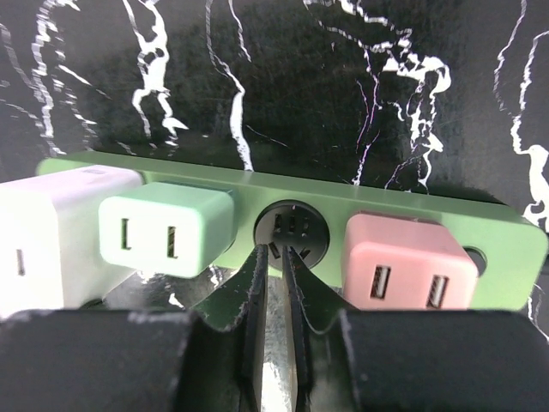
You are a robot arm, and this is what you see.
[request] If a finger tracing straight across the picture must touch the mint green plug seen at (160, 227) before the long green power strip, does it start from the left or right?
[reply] Left.
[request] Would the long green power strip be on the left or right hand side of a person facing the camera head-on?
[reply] Left.
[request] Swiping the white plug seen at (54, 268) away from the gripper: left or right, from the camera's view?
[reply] Left.
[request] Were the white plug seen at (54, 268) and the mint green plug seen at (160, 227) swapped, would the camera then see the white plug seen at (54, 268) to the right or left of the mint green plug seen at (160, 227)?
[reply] Right.
